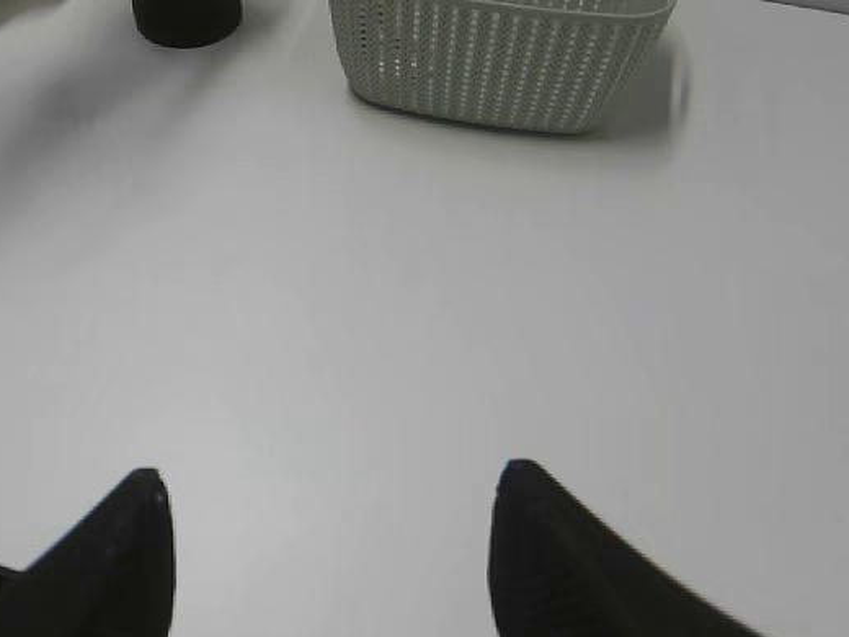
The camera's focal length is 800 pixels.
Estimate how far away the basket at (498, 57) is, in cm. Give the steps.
Physical size ≈ 17.9 cm
Opposite edges: (342, 66), (640, 66)
Size in pixels = 640 - 342 = 298 px
Distance from the camera = focal length × physical size / size in pixels = 800 × 17.9 / 298 = 48.1 cm
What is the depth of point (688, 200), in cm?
47.9
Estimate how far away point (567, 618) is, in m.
0.09
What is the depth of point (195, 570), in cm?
34.6
